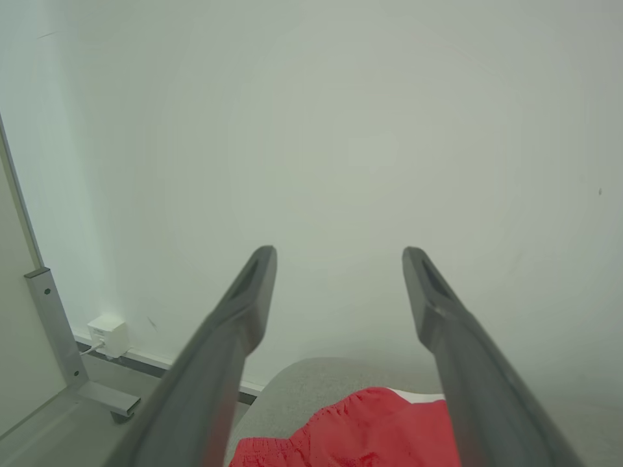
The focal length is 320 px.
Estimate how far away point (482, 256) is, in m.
0.51
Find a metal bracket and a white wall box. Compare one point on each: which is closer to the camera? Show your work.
Metal bracket: pixel (59, 330), depth ≈ 65.6 cm
White wall box: pixel (108, 334), depth ≈ 78.2 cm
Compare the depths: 65.6 < 78.2
Answer: metal bracket
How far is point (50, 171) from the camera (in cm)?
74.3
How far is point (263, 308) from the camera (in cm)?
9.0
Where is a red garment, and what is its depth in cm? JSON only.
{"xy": [359, 427], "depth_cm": 30.0}
